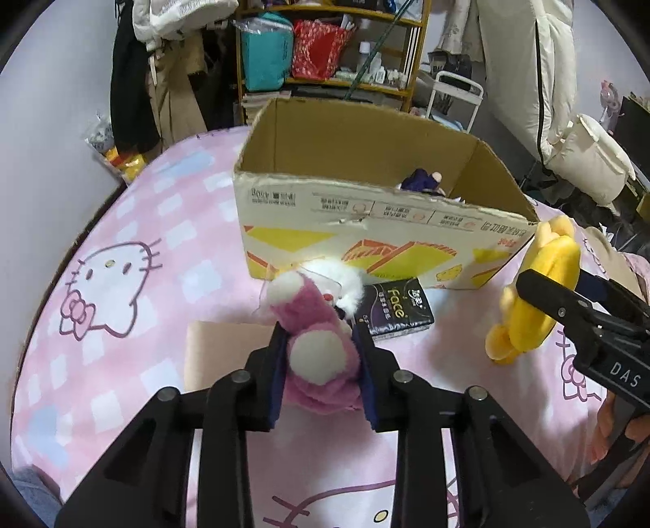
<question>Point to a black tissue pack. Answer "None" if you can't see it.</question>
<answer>[394, 311]</answer>
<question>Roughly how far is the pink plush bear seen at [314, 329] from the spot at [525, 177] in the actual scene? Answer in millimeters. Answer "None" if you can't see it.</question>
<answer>Measured in 3D, the distance from the pink plush bear seen at [314, 329] to the spot at [525, 177] is 1294 mm.</answer>
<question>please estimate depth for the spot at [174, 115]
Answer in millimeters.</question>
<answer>The depth of the spot at [174, 115] is 738 mm.</answer>
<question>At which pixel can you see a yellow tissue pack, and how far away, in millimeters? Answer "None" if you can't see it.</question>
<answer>None</answer>
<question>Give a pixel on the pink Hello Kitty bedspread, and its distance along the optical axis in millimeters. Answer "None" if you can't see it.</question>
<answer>[122, 284], 200 mm</answer>
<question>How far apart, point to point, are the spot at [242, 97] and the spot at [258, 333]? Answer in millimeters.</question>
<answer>The spot at [242, 97] and the spot at [258, 333] sit about 1001 mm from each other.</answer>
